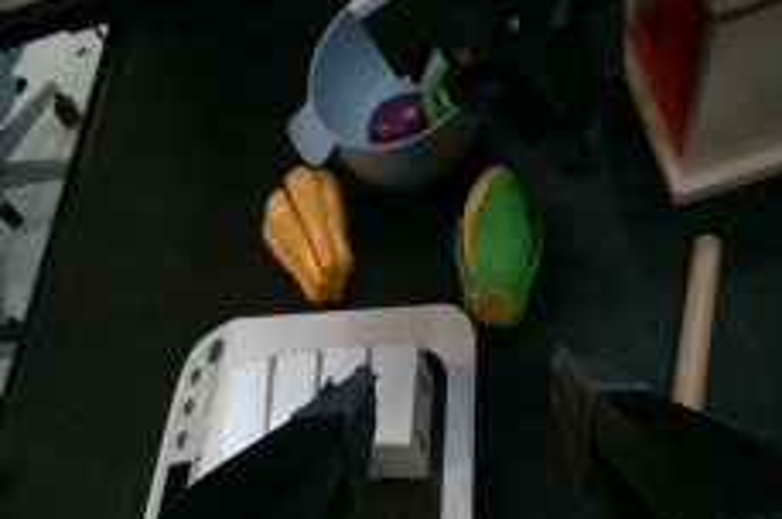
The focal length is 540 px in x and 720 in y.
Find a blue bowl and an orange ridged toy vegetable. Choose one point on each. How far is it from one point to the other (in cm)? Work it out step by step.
Blue bowl: at (370, 87), depth ≈ 32.9 cm
Orange ridged toy vegetable: at (309, 237), depth ≈ 28.1 cm
Gap across the image ≈ 7.9 cm
Depth gap = 32.9 − 28.1 = 4.8 cm
Straight-line distance = √(gap across the image² + depth gap²) = √(7.9² + 4.8²) = 9.2 cm
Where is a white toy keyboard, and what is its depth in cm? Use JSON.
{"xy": [401, 414], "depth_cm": 20.5}
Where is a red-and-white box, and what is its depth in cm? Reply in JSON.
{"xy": [773, 25], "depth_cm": 20.3}
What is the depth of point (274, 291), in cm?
30.4
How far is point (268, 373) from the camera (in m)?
0.23
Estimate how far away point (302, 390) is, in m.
0.22
